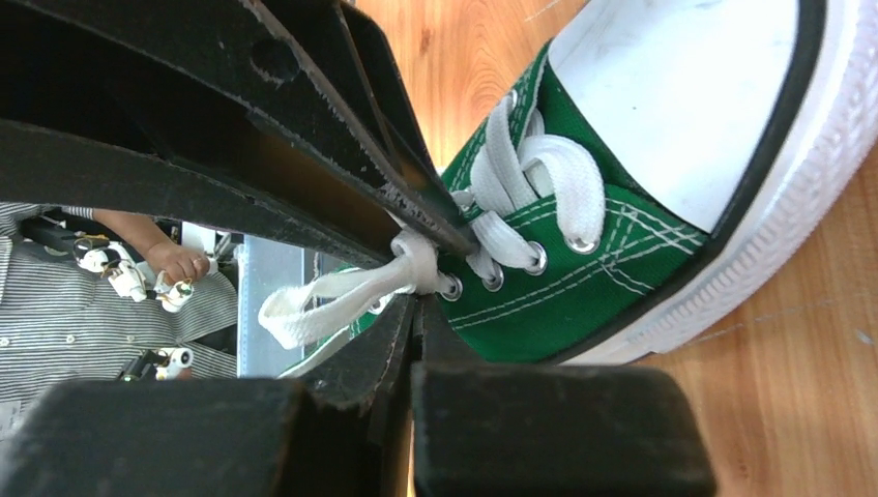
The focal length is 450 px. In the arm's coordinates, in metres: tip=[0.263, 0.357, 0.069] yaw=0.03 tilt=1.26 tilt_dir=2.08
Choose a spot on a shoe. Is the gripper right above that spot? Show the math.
Shoe: pixel (647, 175)
Where the gripper would land: (416, 299)
Offset right in the image ≈ 0.075 m
Offset up in the image ≈ 0.027 m
Image right, in the arm's axes = (cos(yaw), sin(yaw)) = (cos(0.03), sin(0.03)) = (1.000, 0.030)
Image up, in the arm's axes = (-sin(yaw), cos(yaw)) = (-0.030, 1.000)
Move = offset right · image right + offset up · image up = 0.075 · (1.000, 0.030) + 0.027 · (-0.030, 1.000) = (0.074, 0.029) m
New position = tip + move = (0.263, 0.357) + (0.074, 0.029) = (0.337, 0.386) m
Length of the move = √(0.074² + 0.029²) = 0.079 m
Lined up (within 0.02 m)? 0.079 ≥ 0.02, so no
